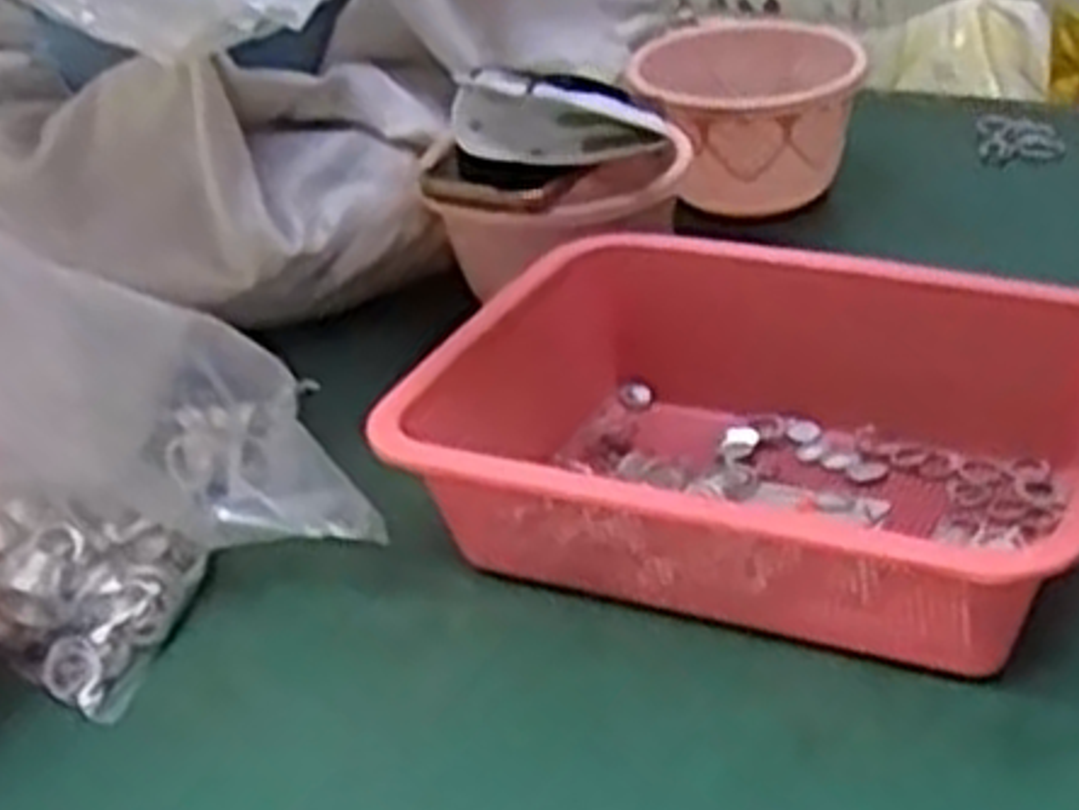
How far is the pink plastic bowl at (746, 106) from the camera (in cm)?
103.9
